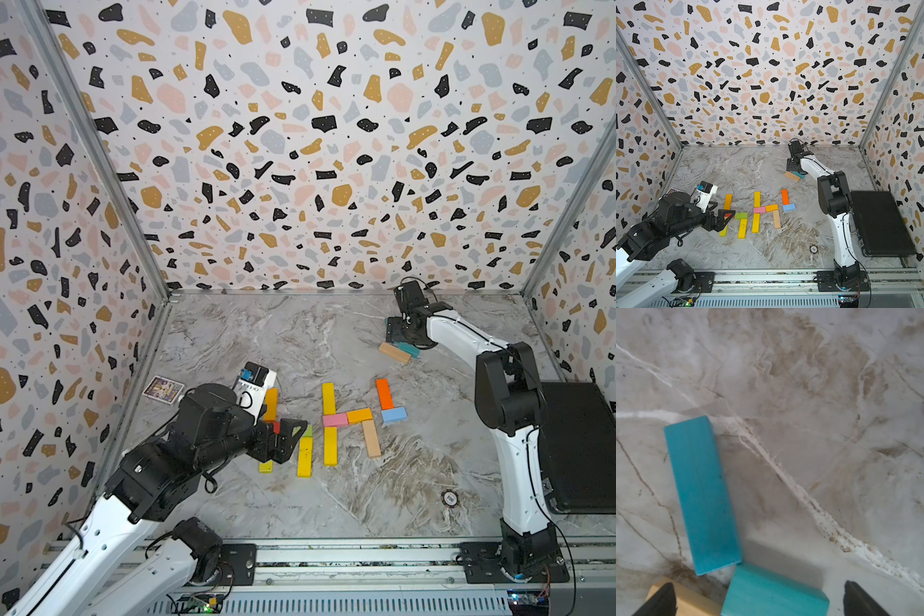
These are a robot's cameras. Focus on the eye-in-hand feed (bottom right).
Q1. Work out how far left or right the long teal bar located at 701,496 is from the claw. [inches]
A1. left: 1.5 in

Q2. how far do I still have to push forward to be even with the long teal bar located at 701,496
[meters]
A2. 0.044 m

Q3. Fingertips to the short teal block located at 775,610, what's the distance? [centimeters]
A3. 3.4 cm

